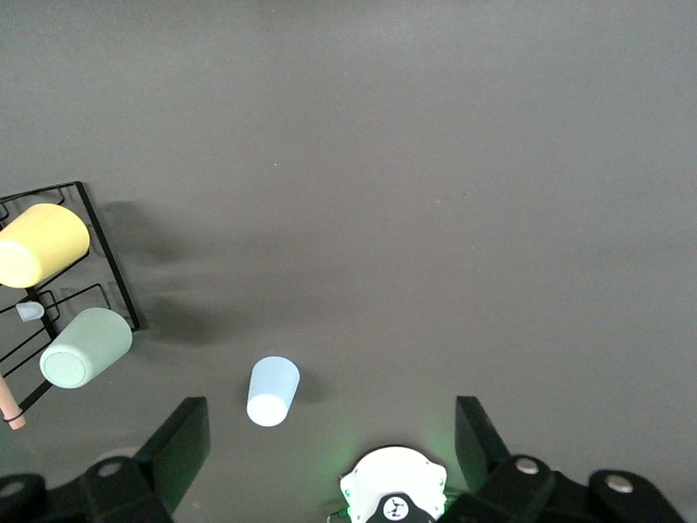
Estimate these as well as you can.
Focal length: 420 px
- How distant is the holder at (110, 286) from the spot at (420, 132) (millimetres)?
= 490
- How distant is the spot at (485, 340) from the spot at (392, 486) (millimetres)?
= 275
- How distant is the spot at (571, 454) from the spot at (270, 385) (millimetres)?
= 566
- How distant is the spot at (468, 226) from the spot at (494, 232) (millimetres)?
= 40
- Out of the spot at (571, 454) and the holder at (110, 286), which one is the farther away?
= spot at (571, 454)
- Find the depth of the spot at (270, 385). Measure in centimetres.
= 60.3
